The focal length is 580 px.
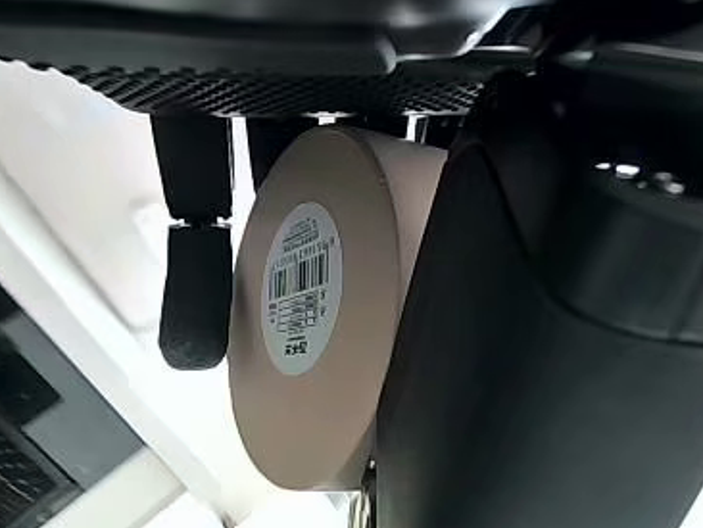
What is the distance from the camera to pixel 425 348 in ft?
0.25

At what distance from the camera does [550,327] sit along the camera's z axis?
0.204 feet

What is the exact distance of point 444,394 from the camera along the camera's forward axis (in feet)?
0.24

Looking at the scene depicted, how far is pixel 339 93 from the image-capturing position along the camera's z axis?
91 millimetres

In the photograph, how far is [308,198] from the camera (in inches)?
4.34

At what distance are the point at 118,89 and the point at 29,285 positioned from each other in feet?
2.41

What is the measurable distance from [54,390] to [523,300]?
858 mm

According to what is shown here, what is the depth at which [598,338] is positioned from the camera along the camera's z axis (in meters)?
0.06

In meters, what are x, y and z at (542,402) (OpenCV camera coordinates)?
(0.021, 0.015, 0.066)

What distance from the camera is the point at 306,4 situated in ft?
0.18

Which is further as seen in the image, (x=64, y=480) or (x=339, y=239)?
(x=64, y=480)

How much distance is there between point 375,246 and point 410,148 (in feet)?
0.06

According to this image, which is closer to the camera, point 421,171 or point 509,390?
point 509,390

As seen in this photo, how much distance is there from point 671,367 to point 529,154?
0.089 feet

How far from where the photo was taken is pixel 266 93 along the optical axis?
9.0 centimetres

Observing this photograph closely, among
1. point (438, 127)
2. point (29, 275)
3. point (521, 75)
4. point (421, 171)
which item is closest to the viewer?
point (521, 75)

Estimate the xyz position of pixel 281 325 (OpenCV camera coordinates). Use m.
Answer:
(-0.014, 0.012, 0.114)

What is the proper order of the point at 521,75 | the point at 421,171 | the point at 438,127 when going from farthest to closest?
1. the point at 438,127
2. the point at 421,171
3. the point at 521,75

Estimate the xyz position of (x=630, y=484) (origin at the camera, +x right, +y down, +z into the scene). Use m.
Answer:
(0.033, 0.026, 0.070)

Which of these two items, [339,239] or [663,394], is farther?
[339,239]

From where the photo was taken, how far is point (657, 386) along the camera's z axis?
64mm

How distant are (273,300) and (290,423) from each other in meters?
0.03

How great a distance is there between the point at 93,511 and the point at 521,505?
925 millimetres
